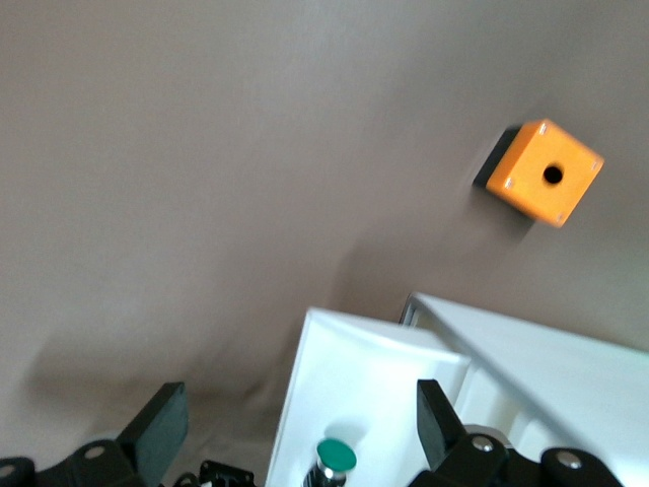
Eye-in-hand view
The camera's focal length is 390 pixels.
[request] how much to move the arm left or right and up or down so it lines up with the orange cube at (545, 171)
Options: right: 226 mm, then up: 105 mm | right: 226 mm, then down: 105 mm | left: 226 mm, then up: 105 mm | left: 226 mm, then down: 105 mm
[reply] right: 226 mm, then up: 105 mm
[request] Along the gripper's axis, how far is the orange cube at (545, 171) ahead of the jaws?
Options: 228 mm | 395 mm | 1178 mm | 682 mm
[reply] 228 mm
